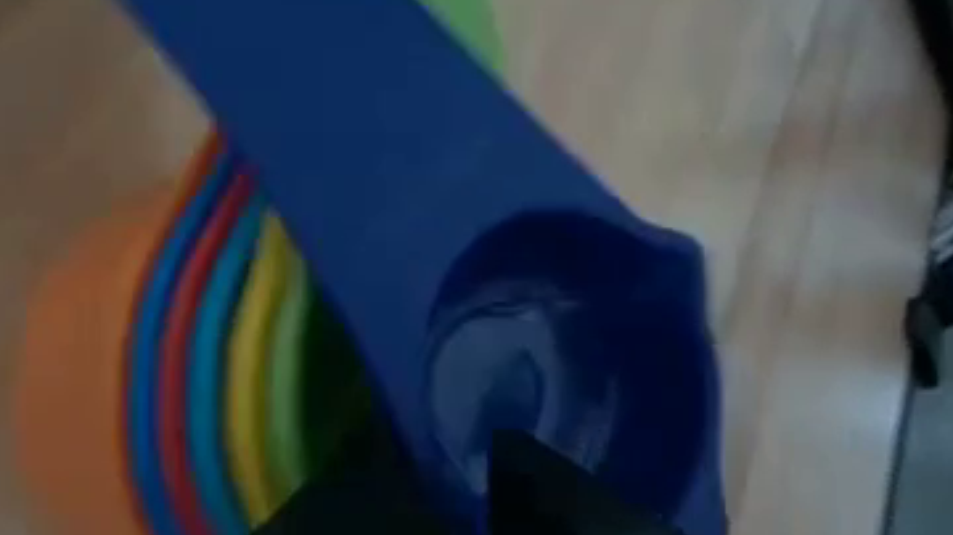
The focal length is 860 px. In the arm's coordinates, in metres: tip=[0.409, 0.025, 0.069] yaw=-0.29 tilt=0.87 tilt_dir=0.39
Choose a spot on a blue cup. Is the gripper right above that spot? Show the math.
Blue cup: pixel (565, 366)
Going straight down, the gripper lands at: (160, 463)
Gap right in the image ≈ 0.017 m
Gap up in the image ≈ 0.014 m
Image right, in the arm's axes = (cos(yaw), sin(yaw)) = (cos(-0.29), sin(-0.29)) = (0.958, -0.286)
Image up, in the arm's axes = (-sin(yaw), cos(yaw)) = (0.286, 0.958)
Move = gap right × image right + gap up × image up = 0.017 × (0.958, -0.286) + 0.014 × (0.286, 0.958) = (0.020, 0.009) m
New position = tip + move = (0.409, 0.025) + (0.020, 0.009) = (0.429, 0.034) m
Distance to move = √(0.020² + 0.009²) = 0.022 m
Lined up (within 0.02 m)? 0.022 ≥ 0.02, so no
